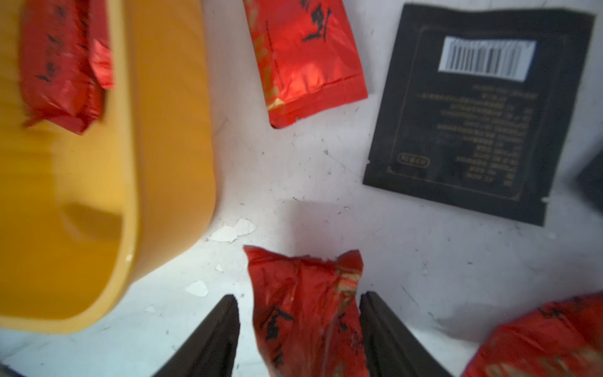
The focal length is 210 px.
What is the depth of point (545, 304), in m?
0.099
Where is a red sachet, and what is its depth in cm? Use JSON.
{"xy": [306, 52], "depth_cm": 10.9}
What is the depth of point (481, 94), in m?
0.099
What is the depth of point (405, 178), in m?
0.109
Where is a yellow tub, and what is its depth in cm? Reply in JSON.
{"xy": [107, 197], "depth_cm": 15.7}
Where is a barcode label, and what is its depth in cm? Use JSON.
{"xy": [493, 58], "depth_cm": 9.8}
